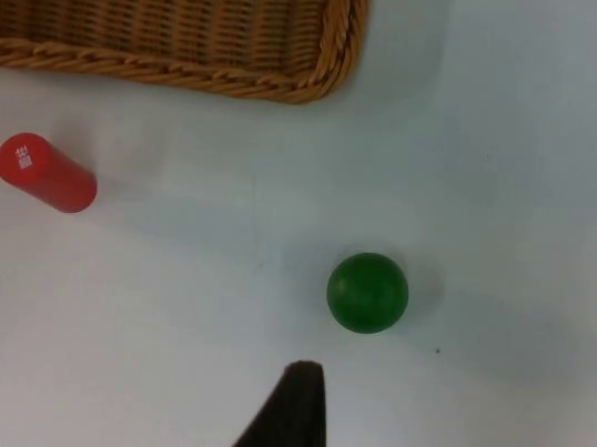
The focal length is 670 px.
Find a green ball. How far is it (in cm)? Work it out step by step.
Position in the image: (368, 291)
Endpoints: (327, 293), (407, 293)
Size in pixels = 407 - 327 = 80 px
Actual size ≈ 4.2 cm
Distance = focal length * actual size / size in pixels = 670 * 4.2 / 80 = 35.2 cm
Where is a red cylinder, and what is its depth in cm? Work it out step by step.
Position in the image: (33, 165)
Endpoints: (34, 195), (59, 152)
Size in pixels = sqrt((59 - 34)^2 + (195 - 152)^2) = 50 px
Actual size ≈ 2.7 cm
Distance = focal length * actual size / size in pixels = 670 * 2.7 / 50 = 36.2 cm
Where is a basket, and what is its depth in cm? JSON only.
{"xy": [248, 19], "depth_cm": 42.2}
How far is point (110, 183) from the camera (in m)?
0.411
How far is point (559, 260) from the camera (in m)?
0.389
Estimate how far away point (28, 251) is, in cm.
40.2
